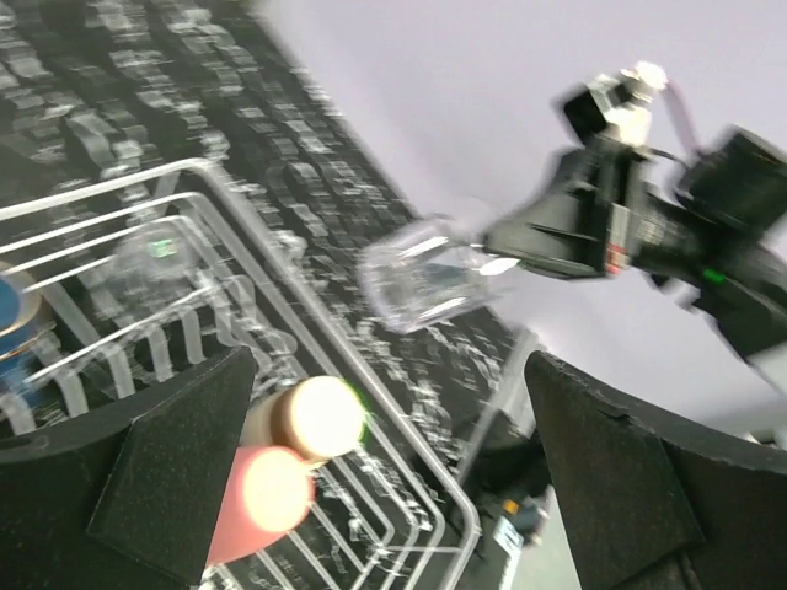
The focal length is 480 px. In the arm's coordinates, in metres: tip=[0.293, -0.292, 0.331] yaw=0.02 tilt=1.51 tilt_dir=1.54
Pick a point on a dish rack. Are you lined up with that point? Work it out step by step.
Dish rack: at (378, 529)
Where the gripper would land if lowered straight down: (120, 518)
Offset right in the picture ≈ 0.239 m
Offset up in the picture ≈ 0.022 m, after correcting for the viewing angle (in raw pixels, the point is below the landing spot)
Picture right, in the arm's axes = (cos(yaw), sin(yaw)) = (cos(0.02), sin(0.02)) = (1.000, 0.020)
Picture up, in the arm's axes = (-sin(yaw), cos(yaw)) = (-0.020, 1.000)
Move = offset right × picture right + offset up × picture up = 0.239 × (1.000, 0.020) + 0.022 × (-0.020, 1.000) = (0.239, 0.027) m
New position = tip + move = (0.293, -0.292) + (0.239, 0.027) = (0.532, -0.265) m
Length of the move = √(0.239² + 0.027²) = 0.241 m
Lined up (within 0.02 m)? 0.241 ≥ 0.02, so no
